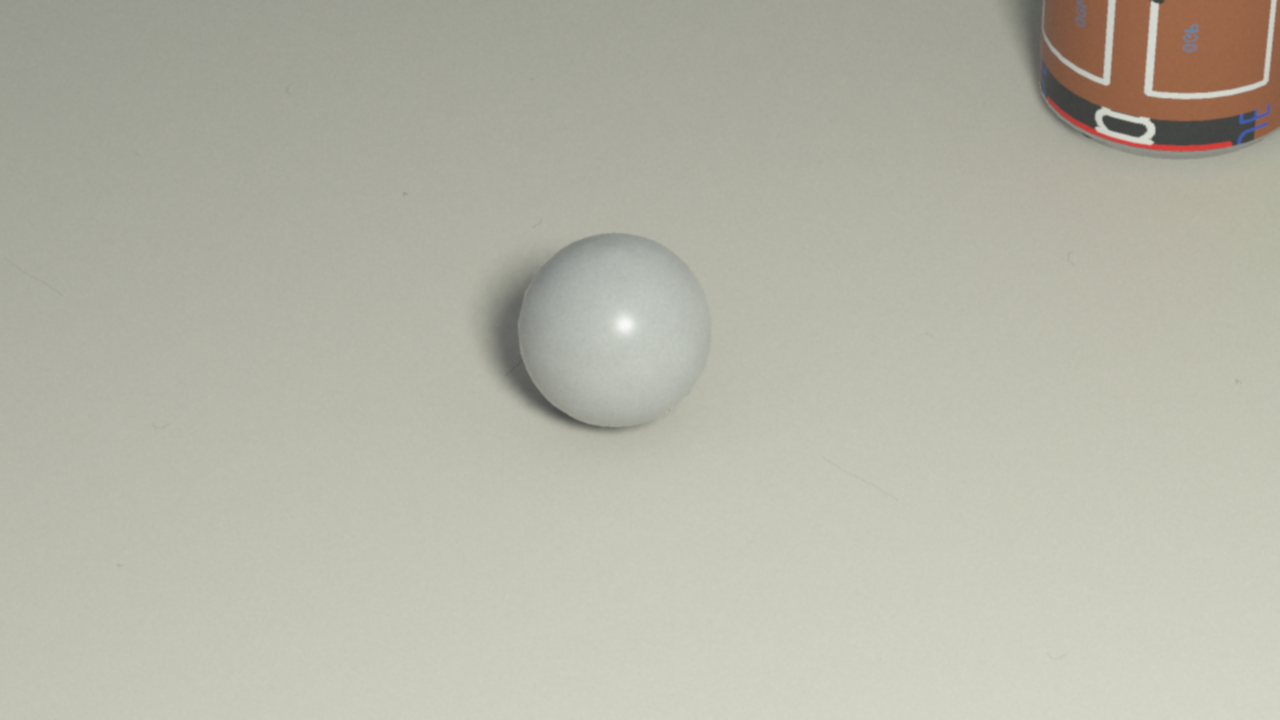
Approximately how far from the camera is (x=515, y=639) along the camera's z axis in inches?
27.54

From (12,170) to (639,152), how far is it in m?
0.156

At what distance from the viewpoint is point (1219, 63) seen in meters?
0.817

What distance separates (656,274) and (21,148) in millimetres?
202

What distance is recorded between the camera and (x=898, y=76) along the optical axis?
872mm

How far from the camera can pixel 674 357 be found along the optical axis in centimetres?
73.3

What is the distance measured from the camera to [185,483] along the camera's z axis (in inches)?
29.28

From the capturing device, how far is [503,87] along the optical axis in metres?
0.872

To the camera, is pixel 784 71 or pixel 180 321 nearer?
pixel 180 321

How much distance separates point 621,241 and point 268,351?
9.5cm

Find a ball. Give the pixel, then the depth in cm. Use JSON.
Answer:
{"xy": [615, 329], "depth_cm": 72.8}

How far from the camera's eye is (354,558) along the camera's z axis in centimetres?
72.2

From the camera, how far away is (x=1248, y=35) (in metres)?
0.815

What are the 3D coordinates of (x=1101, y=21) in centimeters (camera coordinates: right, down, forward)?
(11.1, -8.2, 81.9)

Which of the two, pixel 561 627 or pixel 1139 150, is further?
pixel 1139 150

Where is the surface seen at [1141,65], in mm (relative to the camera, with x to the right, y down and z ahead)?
(121, -71, 819)

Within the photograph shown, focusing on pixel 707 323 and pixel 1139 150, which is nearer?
pixel 707 323

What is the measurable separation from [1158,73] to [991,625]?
0.180 metres
